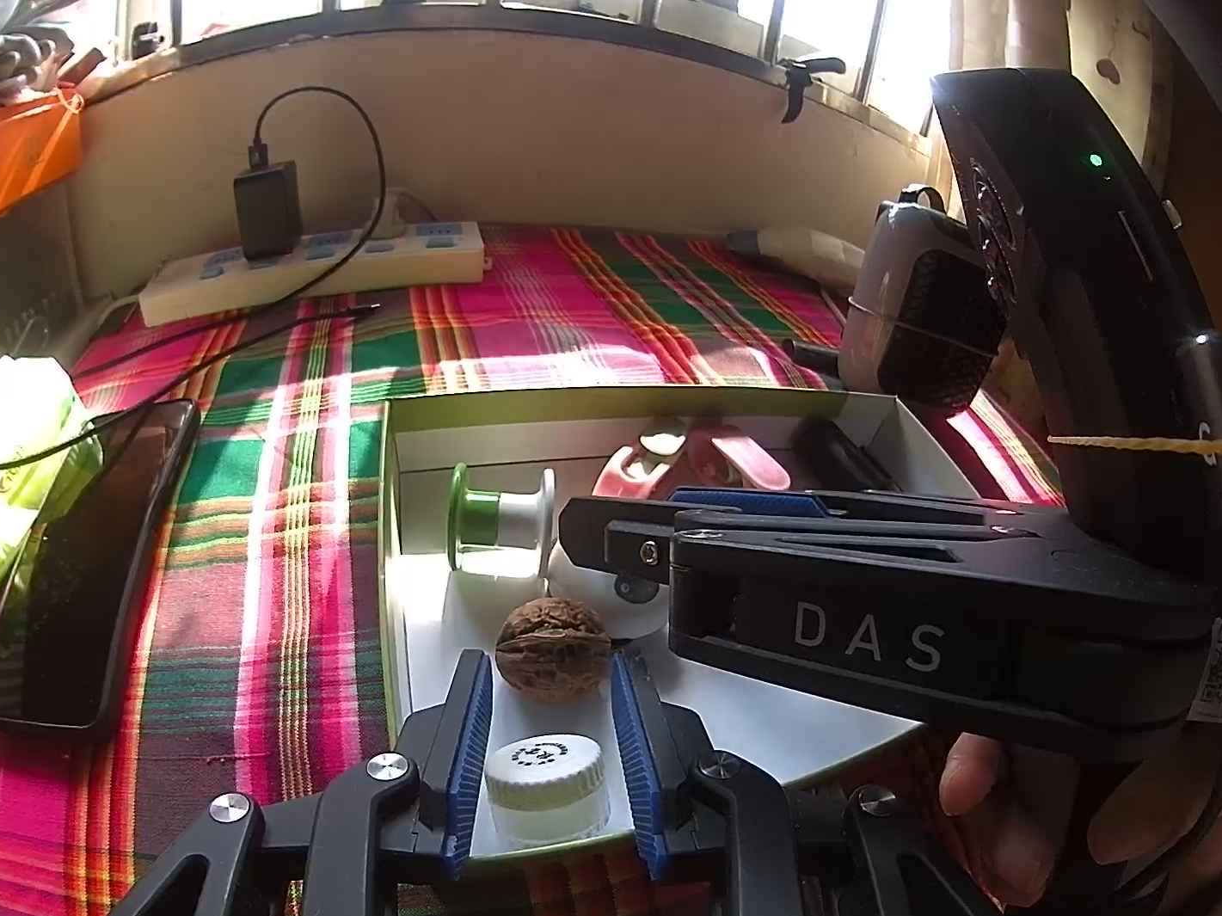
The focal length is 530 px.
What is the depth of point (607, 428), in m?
0.20
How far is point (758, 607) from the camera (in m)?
0.07
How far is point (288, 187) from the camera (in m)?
0.27
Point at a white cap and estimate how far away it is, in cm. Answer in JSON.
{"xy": [557, 770], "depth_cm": 10.1}
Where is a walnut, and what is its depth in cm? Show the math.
Position in the image: (552, 649)
Edge pixels: (543, 701), (561, 598)
Span in the image = sqrt((561 - 543)**2 + (701 - 598)**2) = 105 px
Physical span ~ 2.7 cm
Distance = focal length * physical span / span in the image = 530 * 2.7 / 105 = 13.6 cm
